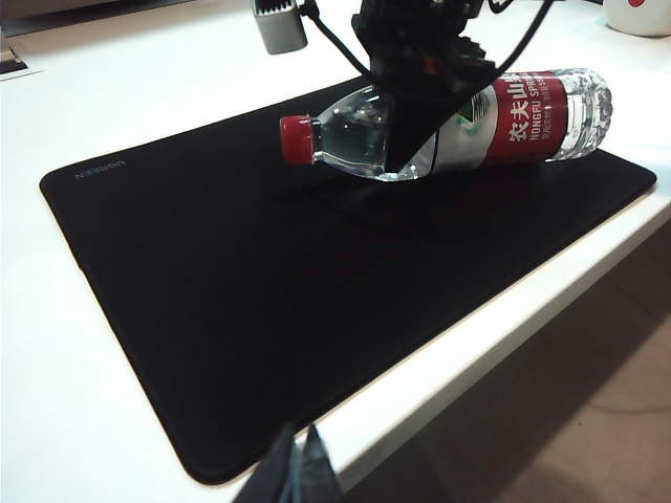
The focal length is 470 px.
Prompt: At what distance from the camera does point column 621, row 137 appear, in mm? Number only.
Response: 397

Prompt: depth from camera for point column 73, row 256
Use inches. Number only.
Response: 11.4

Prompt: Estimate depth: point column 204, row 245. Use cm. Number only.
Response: 29.1

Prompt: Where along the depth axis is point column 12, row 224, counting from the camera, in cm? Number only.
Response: 31.4

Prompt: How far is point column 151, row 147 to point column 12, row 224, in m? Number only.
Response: 0.115

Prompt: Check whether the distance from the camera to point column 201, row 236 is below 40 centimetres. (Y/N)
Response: Y

